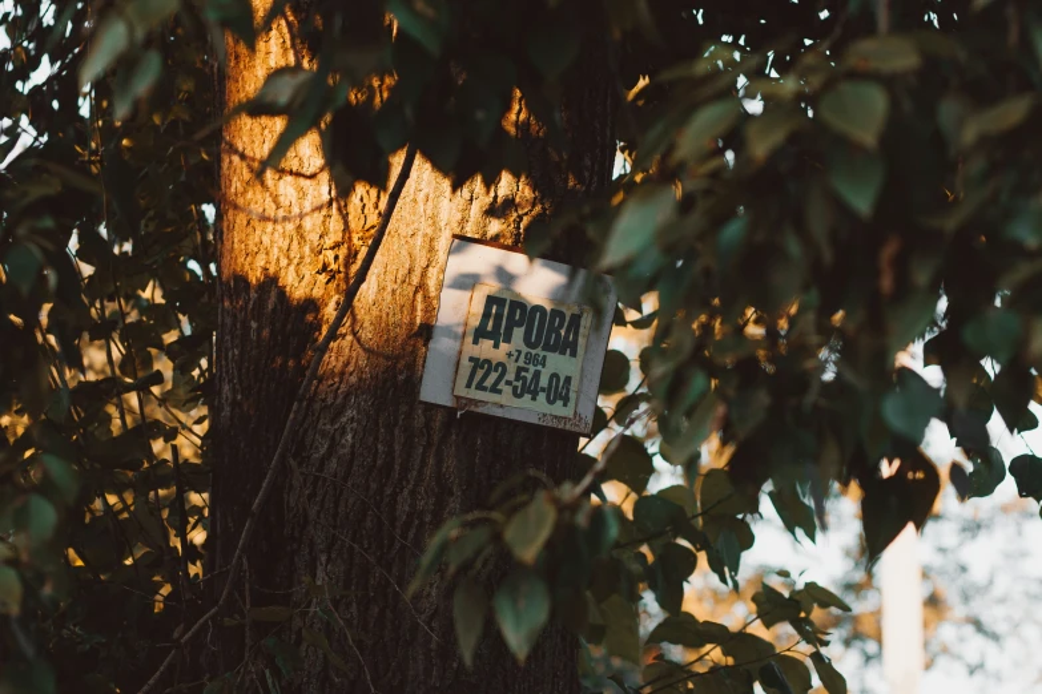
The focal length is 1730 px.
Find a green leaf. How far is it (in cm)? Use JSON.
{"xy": [522, 610], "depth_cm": 168.5}
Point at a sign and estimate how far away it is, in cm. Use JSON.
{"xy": [518, 337], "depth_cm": 242.7}
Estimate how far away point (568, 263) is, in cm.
244.9
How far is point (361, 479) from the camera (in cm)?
240.5
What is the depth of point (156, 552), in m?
2.729
